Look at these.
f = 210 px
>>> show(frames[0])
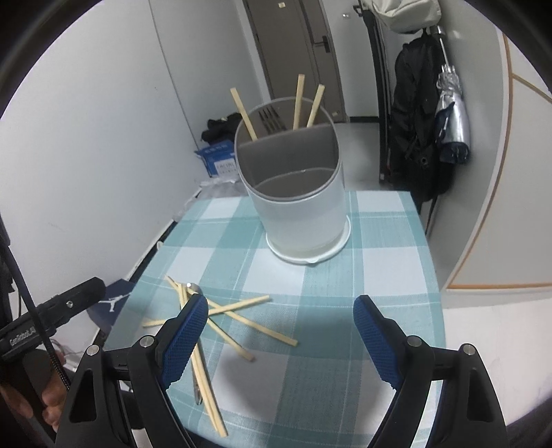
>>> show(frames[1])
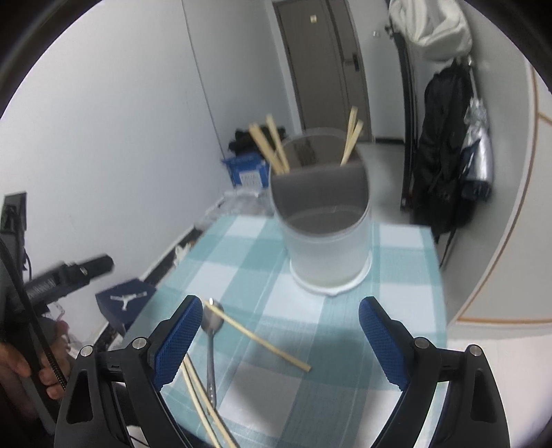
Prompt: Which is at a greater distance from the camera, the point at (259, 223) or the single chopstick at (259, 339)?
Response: the point at (259, 223)

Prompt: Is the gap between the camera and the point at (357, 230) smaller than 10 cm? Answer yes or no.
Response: no

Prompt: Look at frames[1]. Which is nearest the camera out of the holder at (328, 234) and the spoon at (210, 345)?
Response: the holder

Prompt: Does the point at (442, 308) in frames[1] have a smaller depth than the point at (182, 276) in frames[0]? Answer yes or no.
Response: yes

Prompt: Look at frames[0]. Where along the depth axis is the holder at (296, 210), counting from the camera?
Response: 20 cm

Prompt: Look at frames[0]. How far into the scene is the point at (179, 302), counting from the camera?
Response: 26 cm

